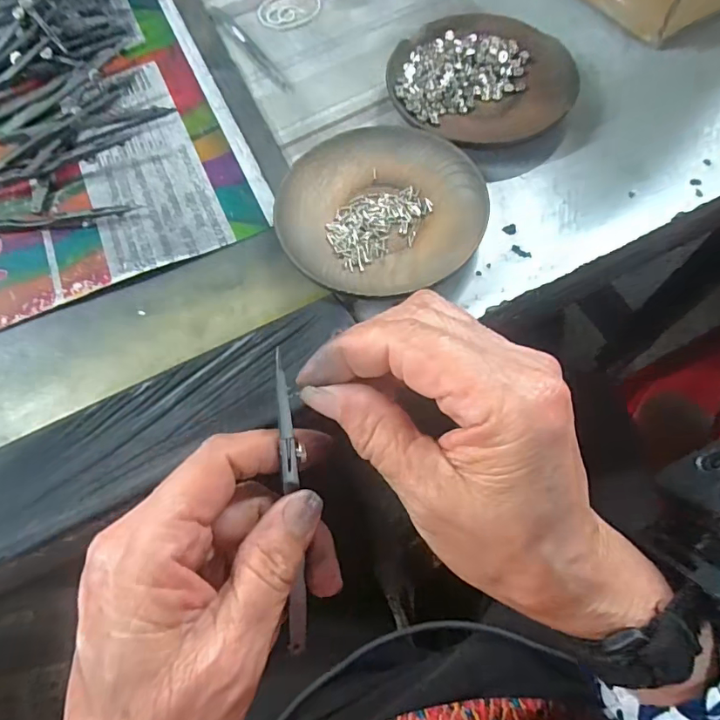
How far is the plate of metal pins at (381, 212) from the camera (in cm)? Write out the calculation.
Edges: (273, 212), (489, 212)
Real size ≈ 12.2 cm
Apparent size = 489 − 273 = 216 px
Focal length ≈ 490 px
Depth = focal length × real size / apparent size = 490 × 12.2 / 216 = 27.7 cm
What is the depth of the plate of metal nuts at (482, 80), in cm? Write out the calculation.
Edges: (386, 79), (579, 79)
Real size ≈ 12.4 cm
Apparent size = 579 − 386 = 193 px
Depth = focal length × real size / apparent size = 490 × 12.4 / 193 = 31.5 cm
